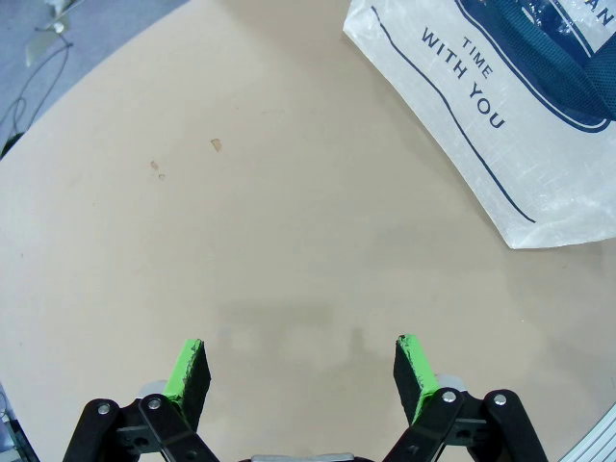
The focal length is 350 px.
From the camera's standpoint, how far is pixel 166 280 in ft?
0.934

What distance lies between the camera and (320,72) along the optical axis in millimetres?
298

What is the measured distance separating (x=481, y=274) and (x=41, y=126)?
1.683 ft

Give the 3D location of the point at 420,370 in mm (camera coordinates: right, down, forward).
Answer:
(37, 42, 114)

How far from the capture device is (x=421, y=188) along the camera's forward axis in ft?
0.921

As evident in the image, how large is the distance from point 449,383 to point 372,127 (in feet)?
0.784

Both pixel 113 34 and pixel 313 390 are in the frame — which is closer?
pixel 313 390

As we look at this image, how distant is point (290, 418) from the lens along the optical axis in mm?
266

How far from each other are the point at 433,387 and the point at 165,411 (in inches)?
3.34

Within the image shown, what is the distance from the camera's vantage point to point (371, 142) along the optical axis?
288 mm

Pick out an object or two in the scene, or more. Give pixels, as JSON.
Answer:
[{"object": "bag", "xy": [510, 126]}]

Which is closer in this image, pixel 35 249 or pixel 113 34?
pixel 35 249

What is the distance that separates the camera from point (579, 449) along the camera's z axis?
241 mm

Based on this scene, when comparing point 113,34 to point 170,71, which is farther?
point 113,34

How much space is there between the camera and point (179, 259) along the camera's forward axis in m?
0.286

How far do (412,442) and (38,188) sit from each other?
42.9 cm

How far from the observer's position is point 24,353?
0.286 metres

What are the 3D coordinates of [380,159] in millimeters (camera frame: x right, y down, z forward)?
(56, -77, 285)
